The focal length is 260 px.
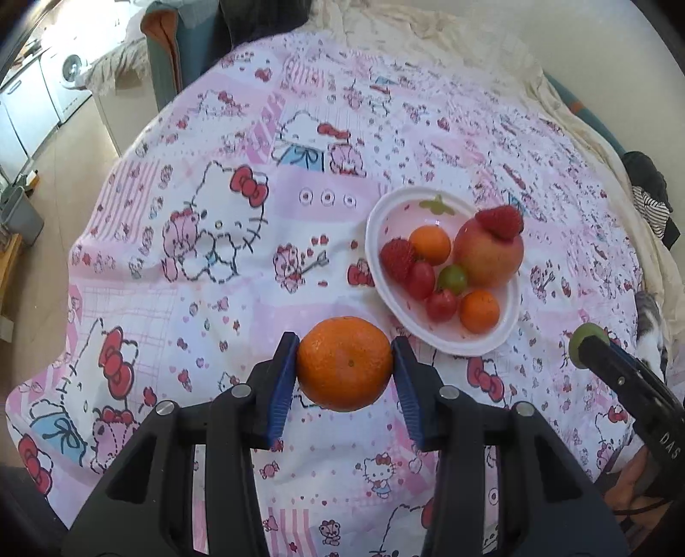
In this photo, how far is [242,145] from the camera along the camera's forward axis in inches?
9.69

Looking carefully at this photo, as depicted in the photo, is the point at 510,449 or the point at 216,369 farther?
the point at 216,369

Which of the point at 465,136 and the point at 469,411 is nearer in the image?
the point at 469,411

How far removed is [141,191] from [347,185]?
0.740 ft

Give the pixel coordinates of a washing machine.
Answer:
(71, 75)

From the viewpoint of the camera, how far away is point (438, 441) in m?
0.062

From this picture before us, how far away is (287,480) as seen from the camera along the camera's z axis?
0.483 feet

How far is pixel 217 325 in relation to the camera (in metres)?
0.180

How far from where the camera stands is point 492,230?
221 millimetres

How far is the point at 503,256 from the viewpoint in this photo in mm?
223

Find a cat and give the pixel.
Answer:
(653,330)

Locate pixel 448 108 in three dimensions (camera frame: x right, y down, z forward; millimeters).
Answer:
(217, -346, 437)

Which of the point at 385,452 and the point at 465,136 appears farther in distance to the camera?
the point at 465,136

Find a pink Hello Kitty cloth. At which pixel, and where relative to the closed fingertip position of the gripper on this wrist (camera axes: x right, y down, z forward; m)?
(223, 240), offset (-0.109, -0.066, 0.090)

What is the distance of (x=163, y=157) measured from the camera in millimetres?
217

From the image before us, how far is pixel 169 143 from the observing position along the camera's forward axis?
0.223 metres

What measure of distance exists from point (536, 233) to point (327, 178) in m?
0.320

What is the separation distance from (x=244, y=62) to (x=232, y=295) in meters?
0.359

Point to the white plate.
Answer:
(377, 223)

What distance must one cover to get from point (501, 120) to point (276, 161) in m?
0.574

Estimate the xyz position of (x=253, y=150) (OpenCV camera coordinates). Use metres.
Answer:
(-0.097, -0.133, 0.249)
